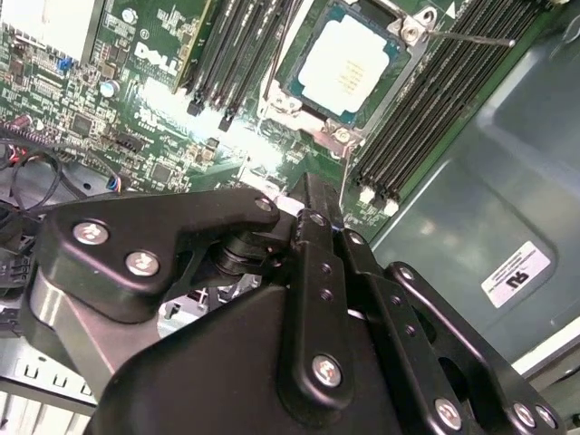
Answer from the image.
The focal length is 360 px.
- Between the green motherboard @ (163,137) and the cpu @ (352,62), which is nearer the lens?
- The cpu sits closer.
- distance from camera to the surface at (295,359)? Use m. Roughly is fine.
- Estimated at 0.06 metres.
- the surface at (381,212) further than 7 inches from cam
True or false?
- true
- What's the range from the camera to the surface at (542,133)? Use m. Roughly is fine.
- The depth is 0.18 metres.
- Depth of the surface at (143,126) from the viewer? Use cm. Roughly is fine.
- The depth is 24 centimetres.
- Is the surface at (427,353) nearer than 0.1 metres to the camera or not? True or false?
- true
